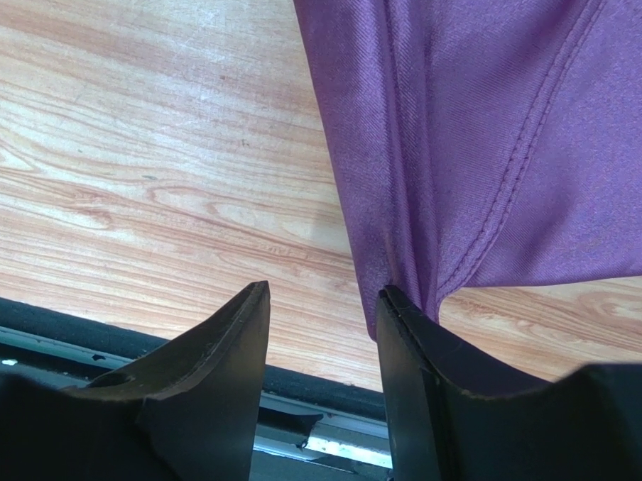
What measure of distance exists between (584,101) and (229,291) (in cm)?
15.2

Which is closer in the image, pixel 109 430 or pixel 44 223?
pixel 109 430

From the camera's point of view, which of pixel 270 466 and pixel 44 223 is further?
pixel 270 466

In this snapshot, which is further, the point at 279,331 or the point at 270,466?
the point at 270,466

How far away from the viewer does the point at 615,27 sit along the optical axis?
0.14 m

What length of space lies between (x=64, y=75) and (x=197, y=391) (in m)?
0.14

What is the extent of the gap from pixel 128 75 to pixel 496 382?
154 mm

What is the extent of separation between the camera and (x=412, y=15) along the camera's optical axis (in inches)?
5.43

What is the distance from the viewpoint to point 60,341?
23.1cm

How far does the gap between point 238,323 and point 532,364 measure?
0.15 m

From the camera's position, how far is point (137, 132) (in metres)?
0.17

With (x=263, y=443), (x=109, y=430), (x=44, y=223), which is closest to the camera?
(x=109, y=430)

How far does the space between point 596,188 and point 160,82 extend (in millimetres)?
157

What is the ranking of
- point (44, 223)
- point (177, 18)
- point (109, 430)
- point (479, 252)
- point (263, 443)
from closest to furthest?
point (109, 430) → point (177, 18) → point (479, 252) → point (44, 223) → point (263, 443)

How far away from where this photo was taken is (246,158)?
17.0 centimetres

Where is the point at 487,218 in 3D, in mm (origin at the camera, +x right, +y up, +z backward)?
(61, 8, -166)

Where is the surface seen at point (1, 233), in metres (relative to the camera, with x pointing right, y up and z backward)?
(-0.139, 0.003, -0.198)

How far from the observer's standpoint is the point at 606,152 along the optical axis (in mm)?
154

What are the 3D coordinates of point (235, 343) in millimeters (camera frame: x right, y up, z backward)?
(-18, -22, -99)

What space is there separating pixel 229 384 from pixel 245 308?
0.094 feet

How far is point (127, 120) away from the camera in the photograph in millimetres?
168

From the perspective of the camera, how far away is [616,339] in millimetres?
189

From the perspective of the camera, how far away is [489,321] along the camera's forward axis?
19.2 cm
